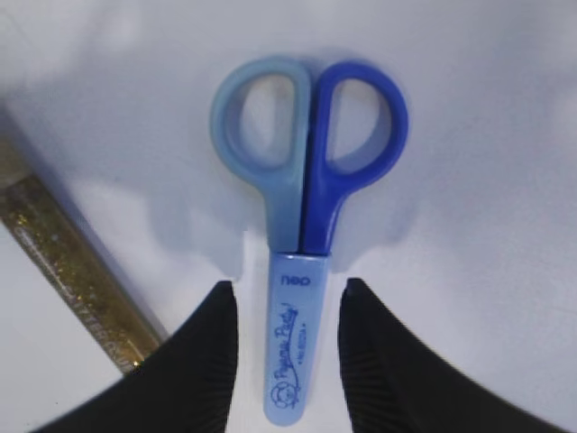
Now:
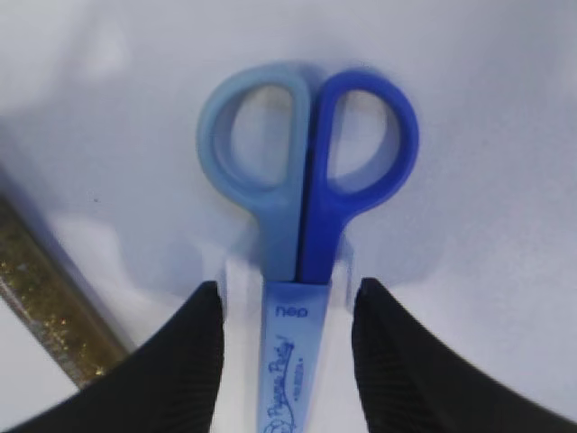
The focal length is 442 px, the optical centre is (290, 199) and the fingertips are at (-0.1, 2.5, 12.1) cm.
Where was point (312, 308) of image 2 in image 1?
[314, 277]
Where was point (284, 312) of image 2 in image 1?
[289, 281]
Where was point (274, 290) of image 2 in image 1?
[279, 261]
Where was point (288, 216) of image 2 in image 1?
[292, 194]
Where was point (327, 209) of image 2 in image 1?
[327, 187]
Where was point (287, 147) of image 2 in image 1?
[290, 131]
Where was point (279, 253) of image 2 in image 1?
[283, 227]
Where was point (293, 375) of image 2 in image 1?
[297, 340]
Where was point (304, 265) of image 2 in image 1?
[306, 238]
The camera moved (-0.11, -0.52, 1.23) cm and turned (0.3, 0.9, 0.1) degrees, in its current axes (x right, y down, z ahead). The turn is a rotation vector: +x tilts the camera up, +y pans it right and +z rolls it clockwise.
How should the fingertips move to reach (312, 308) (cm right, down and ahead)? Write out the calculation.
In image 1: (314, 277)
Lens distortion: small
Without the rotation = (314, 277) rotated by (-0.3, -0.9, -0.1) degrees = (307, 279)
Shift in y = 279 − 308 = -29 px
Pixels from centre = 279 − 199 = 80 px
Depth = (focal length × move down − pixels from centre × move ahead) / shift = (442 × (-0.52) − 80 × 1.23) / (-29) = (-229.84 − 98.4) / (-29) = -328.24 / (-29) = 11.3 cm
Right of the camera = (x − centre x) × depth / focal length = (312 − 290) × 11.3 / 442 = 0.6 cm
Down from the camera = (y − centre y) × depth / focal length = (308 − 199) × 11.3 / 442 = 2.8 cm
From the fingertips = (right, down, depth) − fingertips = (0.6, 2.8, 11.3) − (-0.1, 2.5, 12.1) = (0.7, 0.3, -0.8) cm
Between the fingers? yes
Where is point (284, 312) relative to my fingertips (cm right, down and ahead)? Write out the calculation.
In image 1: (289, 281)
Lens distortion: small
Without the rotation = (289, 281) rotated by (-0.3, -0.9, -0.1) degrees = (282, 283)
Shift in y = 283 − 312 = -29 px
Pixels from centre = 283 − 199 = 84 px
Depth = (focal length × move down − pixels from centre × move ahead) / shift = (442 × (-0.52) − 84 × 1.23) / (-29) = (-229.84 − 103.32) / (-29) = -333.16 / (-29) = 11.5 cm
Right of the camera = (x − centre x) × depth / focal length = (284 − 290) × 11.5 / 442 = -0.2 cm
Down from the camera = (y − centre y) × depth / focal length = (312 − 199) × 11.5 / 442 = 2.9 cm
From the fingertips = (right, down, depth) − fingertips = (-0.2, 2.9, 11.5) − (-0.1, 2.5, 12.1) = (-0.1, 0.4, -0.6) cm
Between the fingers? yes
